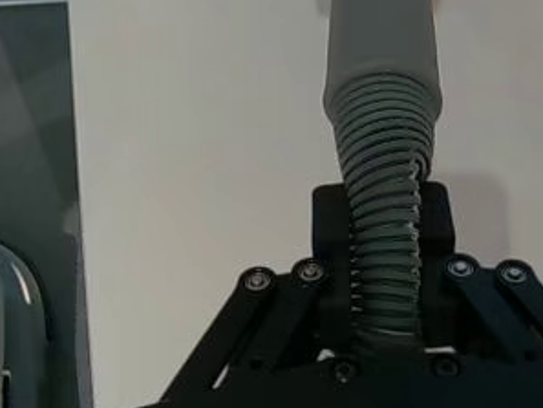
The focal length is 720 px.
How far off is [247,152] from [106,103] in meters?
0.072

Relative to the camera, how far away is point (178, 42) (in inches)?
14.31

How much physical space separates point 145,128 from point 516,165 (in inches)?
6.95

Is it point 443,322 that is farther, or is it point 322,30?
point 322,30

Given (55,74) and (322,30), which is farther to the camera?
(55,74)

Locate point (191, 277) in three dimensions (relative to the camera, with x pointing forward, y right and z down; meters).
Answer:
(0.307, -0.032, 0.029)

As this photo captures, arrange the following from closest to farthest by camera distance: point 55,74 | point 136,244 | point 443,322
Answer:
1. point 443,322
2. point 136,244
3. point 55,74

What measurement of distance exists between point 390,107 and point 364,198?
0.021 m

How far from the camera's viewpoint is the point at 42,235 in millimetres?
885

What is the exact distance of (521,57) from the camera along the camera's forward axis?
35.9cm

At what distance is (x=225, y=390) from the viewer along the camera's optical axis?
11.9 cm

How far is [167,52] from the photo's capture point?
1.183 ft

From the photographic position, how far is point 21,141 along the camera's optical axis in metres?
0.935

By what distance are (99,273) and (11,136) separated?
0.692 m

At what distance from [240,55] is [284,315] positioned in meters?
0.240

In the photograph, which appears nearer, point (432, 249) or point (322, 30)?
point (432, 249)

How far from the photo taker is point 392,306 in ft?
0.468

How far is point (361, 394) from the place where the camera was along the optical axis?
4.60 inches

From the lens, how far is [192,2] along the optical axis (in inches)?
14.73

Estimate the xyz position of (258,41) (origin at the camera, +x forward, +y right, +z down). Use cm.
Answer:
(36.4, -0.6, -8.3)

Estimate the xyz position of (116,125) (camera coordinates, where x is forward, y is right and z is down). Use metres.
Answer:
(0.343, -0.072, -0.037)

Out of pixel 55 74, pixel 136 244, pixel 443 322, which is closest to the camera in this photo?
pixel 443 322

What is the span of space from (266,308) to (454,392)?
43mm
